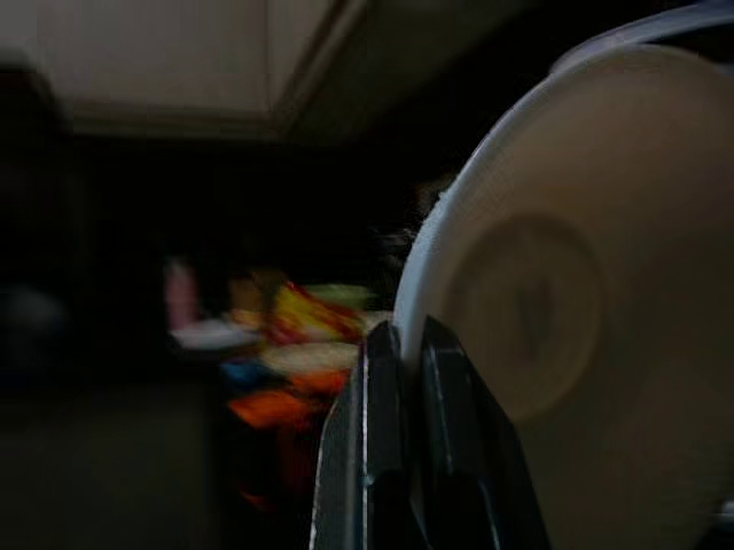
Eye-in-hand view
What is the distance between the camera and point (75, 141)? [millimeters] 967 millimeters
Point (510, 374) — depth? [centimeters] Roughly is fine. 15 centimeters
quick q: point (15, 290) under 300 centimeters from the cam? yes
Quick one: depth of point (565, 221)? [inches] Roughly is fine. 6 inches
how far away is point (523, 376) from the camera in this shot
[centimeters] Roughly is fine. 15 centimeters
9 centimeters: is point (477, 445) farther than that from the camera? no
